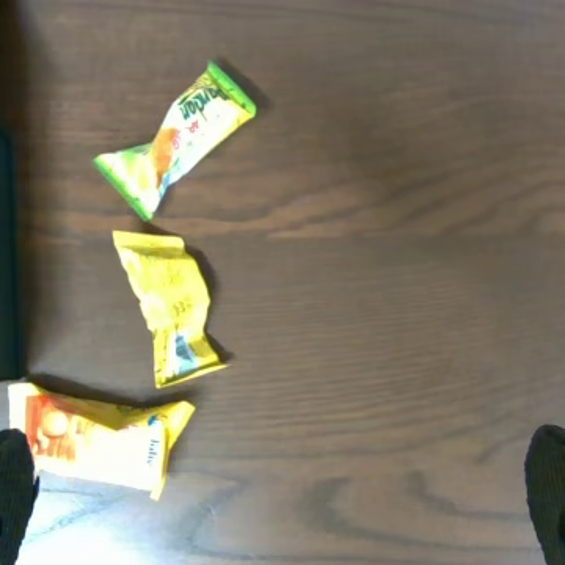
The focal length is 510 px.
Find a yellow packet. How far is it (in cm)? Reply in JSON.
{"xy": [162, 269], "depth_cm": 35.0}
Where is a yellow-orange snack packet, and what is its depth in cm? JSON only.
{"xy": [104, 441], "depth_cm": 32.4}
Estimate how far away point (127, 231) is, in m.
0.38
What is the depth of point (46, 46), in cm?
40.0
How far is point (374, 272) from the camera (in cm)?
39.9
